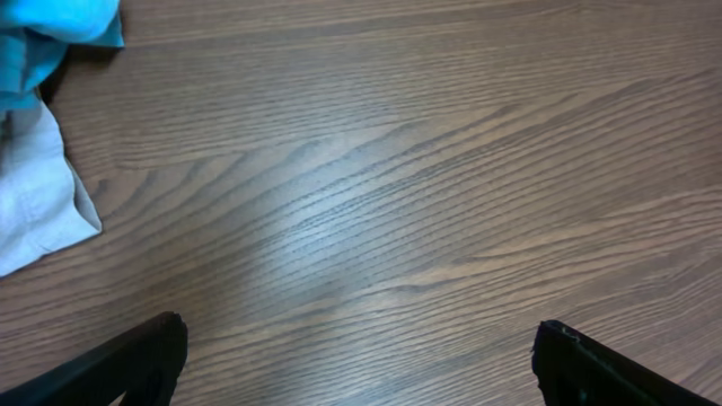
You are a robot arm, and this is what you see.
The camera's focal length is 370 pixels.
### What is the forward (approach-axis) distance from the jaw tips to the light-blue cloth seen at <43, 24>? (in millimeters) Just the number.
144

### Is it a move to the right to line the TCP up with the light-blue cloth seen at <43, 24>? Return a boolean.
false

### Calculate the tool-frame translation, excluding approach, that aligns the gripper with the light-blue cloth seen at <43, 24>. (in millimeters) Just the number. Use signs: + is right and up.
[-169, 73]

